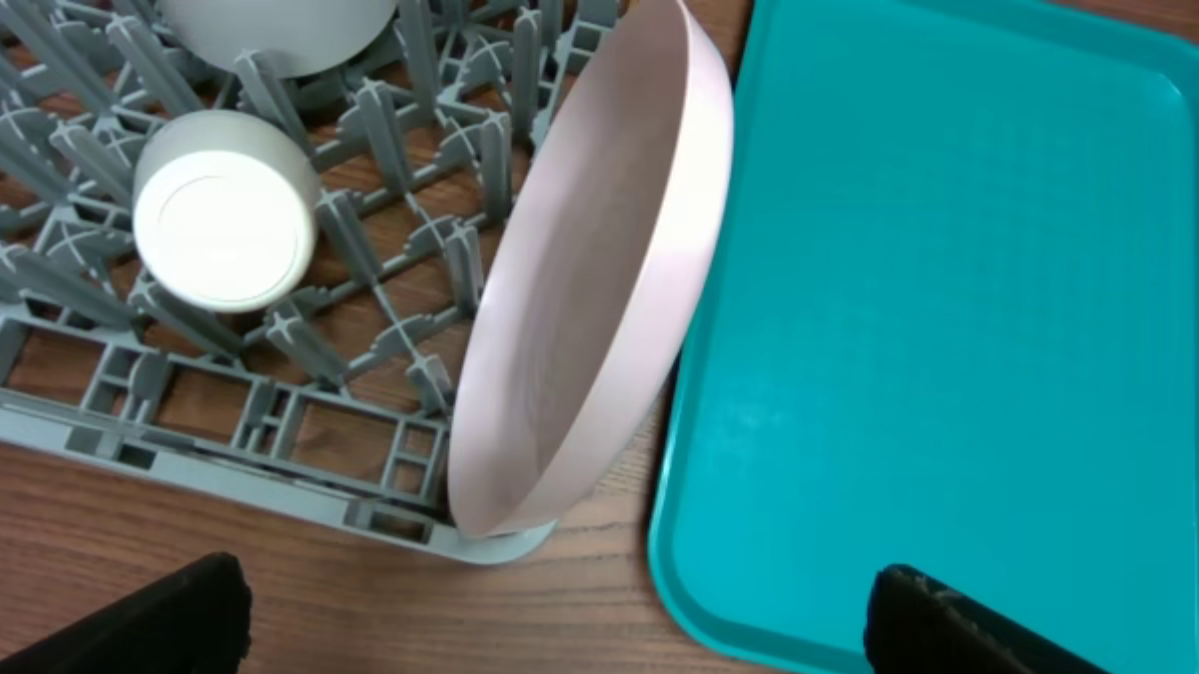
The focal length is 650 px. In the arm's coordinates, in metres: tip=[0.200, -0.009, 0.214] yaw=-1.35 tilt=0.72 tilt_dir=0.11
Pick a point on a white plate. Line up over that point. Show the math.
White plate: at (590, 301)
Spot straight below the gripper: (521, 559)
Error right in the image: about 0.023 m
Error up in the image: about 0.092 m
Image right, in the arm's axes = (cos(yaw), sin(yaw)) = (cos(-1.35), sin(-1.35)) = (0.219, -0.976)
Image up, in the arm's axes = (-sin(yaw), cos(yaw)) = (0.976, 0.219)
Move = error right * image right + error up * image up = 0.023 * (0.219, -0.976) + 0.092 * (0.976, 0.219) = (0.095, -0.002) m
Goal = tip + move = (0.200, -0.009) + (0.095, -0.002) = (0.295, -0.011) m
Length of the move = sqrt(0.095^2 + (-0.002)^2) = 0.095 m
Lined up before moving (within 0.02 m)? 0.095 >= 0.02, so no
